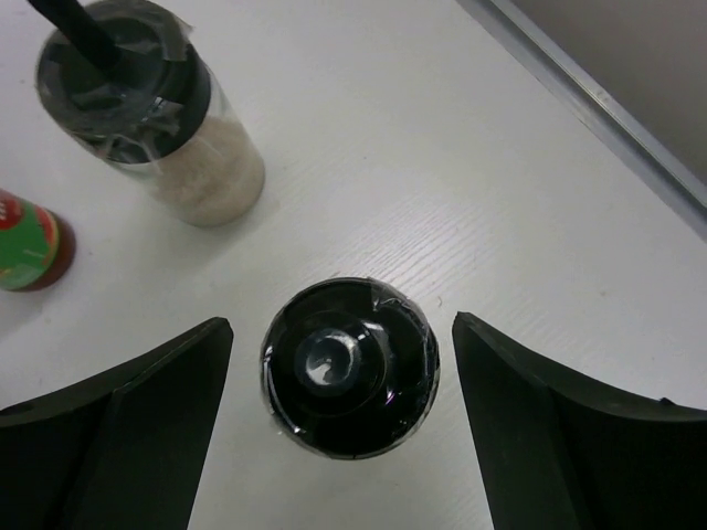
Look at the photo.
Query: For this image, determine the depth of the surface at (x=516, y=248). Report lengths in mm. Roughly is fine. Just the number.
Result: 253
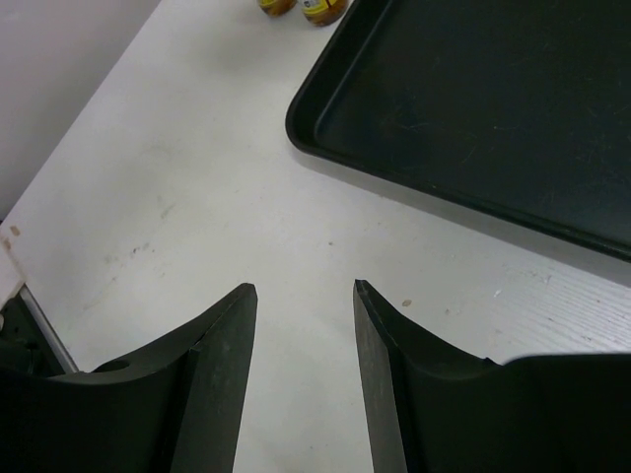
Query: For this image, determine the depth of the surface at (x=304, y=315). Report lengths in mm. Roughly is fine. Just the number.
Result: 270
